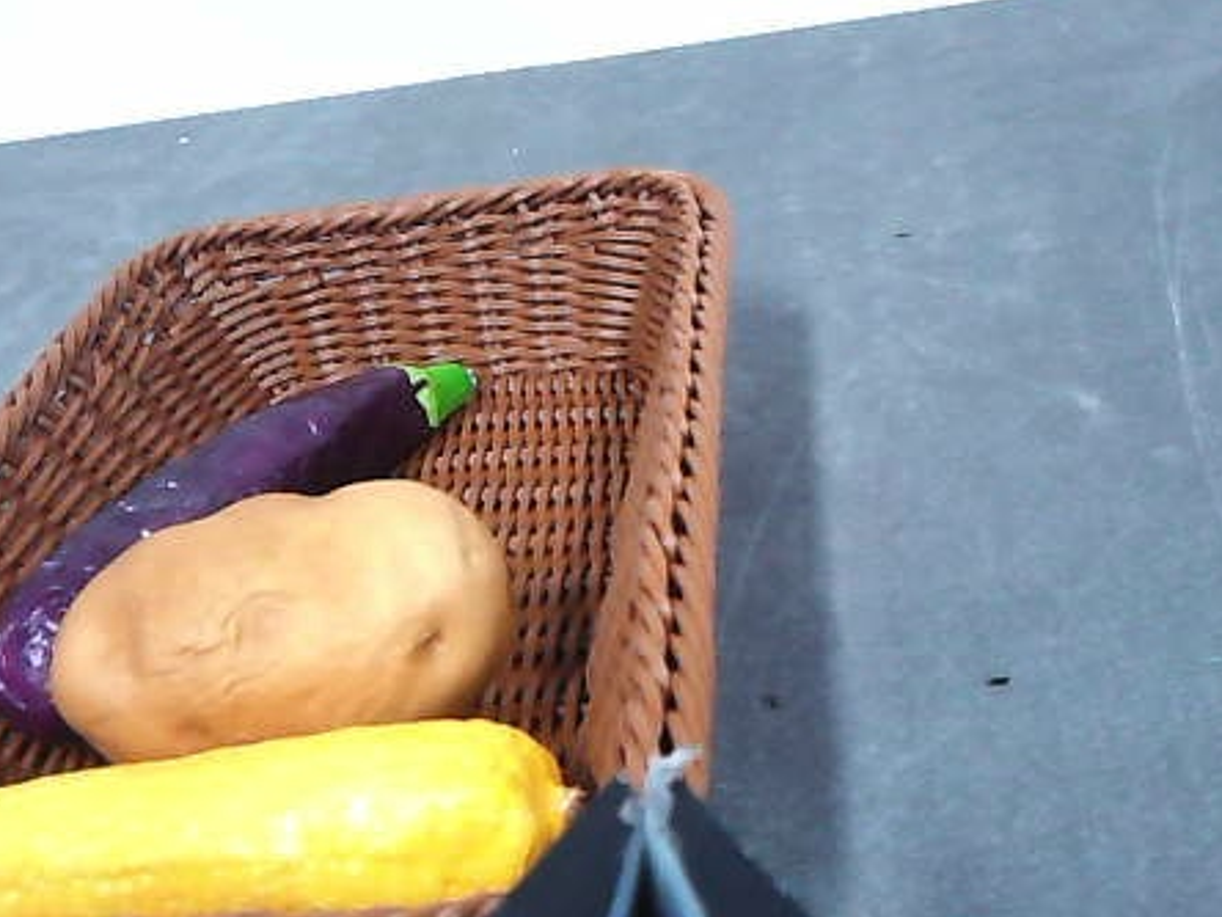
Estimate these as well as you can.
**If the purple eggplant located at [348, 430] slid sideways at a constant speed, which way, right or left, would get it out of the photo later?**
right

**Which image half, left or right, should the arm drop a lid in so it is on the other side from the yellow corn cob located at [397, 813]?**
right

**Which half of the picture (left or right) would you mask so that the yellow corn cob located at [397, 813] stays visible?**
right

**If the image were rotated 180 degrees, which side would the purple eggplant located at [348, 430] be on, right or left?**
right

